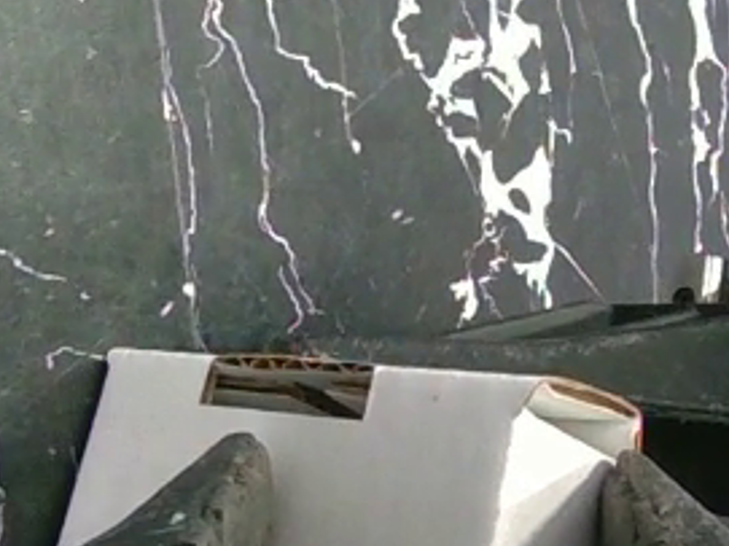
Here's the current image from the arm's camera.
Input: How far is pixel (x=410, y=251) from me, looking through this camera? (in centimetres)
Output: 23.5
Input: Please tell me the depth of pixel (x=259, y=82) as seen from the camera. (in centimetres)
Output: 20.3
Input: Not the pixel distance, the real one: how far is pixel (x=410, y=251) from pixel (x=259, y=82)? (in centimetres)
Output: 5.1
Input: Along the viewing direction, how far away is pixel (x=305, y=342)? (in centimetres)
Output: 21.1
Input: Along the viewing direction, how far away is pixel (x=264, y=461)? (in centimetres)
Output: 14.1
